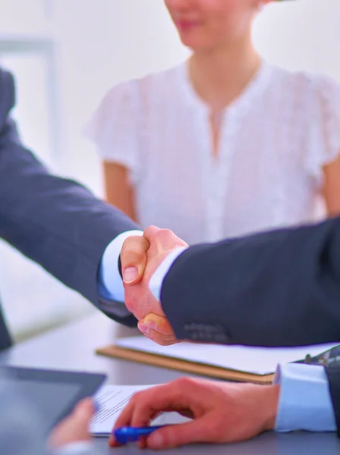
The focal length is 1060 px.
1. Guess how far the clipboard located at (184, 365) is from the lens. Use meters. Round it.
Approximately 1.3 m.
